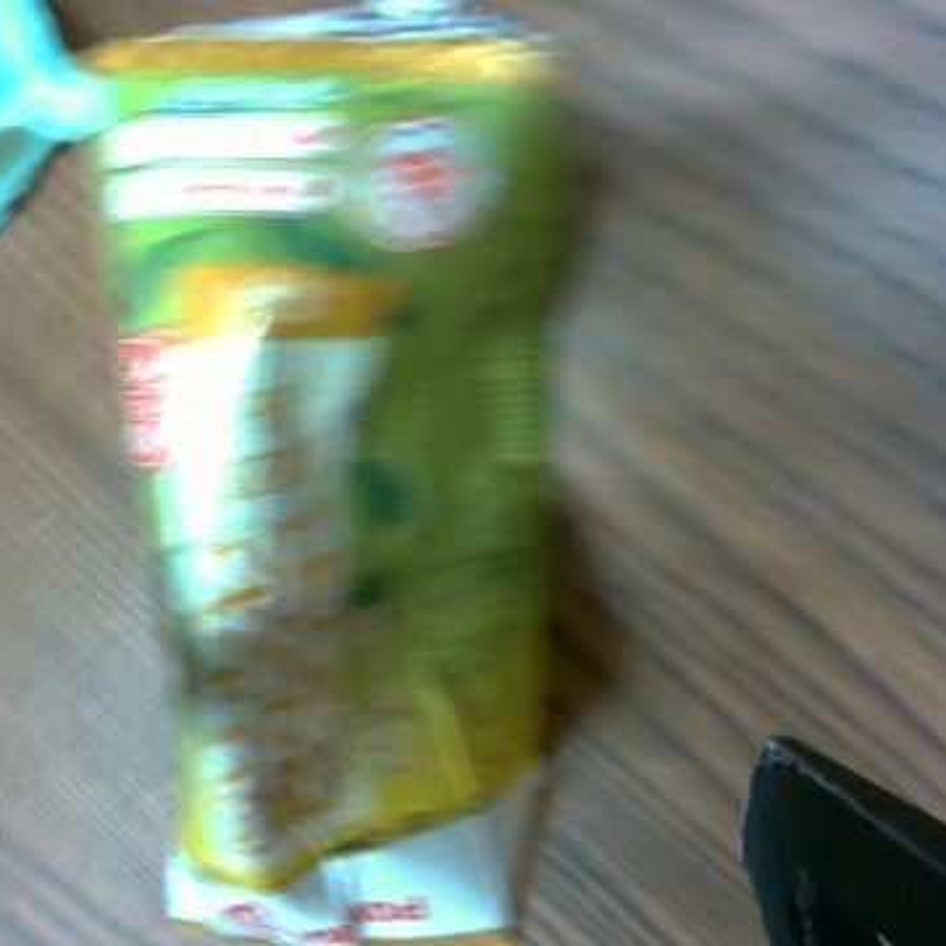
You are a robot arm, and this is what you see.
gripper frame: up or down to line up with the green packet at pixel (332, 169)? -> Up.
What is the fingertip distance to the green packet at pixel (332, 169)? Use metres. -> 0.067 metres.
